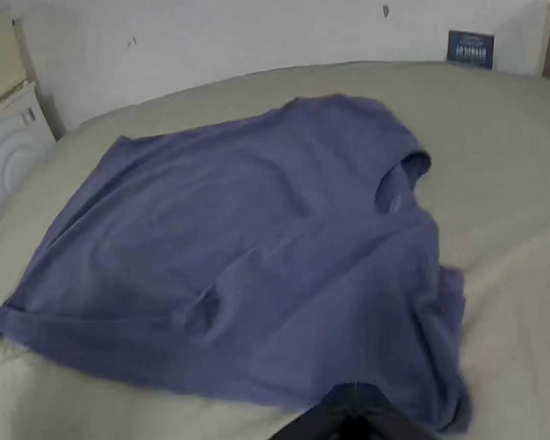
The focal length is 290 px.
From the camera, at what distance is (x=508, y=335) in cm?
15.3

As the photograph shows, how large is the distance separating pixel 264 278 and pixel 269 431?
0.393 ft

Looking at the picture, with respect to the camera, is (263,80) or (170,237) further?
(263,80)

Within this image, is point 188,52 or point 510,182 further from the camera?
point 188,52

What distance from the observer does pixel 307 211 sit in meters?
0.29

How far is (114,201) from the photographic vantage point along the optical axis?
400mm

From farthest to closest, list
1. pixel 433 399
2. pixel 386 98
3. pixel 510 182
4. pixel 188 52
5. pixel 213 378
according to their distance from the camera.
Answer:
pixel 188 52 > pixel 386 98 > pixel 510 182 > pixel 213 378 > pixel 433 399

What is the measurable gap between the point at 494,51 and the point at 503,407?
3.784 ft

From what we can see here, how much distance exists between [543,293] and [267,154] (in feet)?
1.09

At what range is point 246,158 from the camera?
0.37m

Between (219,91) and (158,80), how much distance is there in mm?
455

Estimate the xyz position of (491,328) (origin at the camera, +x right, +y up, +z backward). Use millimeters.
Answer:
(157, -79, -162)

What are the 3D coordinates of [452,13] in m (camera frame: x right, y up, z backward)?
(0.528, 0.744, -0.715)

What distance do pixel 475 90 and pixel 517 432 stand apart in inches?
27.06

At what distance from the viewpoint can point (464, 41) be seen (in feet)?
2.50

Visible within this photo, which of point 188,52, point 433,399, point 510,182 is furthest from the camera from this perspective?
point 188,52

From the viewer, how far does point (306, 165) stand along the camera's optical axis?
33.0 cm

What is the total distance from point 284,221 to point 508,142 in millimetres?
358

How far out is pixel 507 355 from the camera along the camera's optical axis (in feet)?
0.47

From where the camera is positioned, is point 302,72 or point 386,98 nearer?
point 386,98

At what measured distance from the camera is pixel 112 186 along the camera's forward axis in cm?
43.6

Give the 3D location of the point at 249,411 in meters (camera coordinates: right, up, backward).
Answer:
(-0.026, -0.131, -0.177)

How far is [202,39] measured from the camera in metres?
0.98
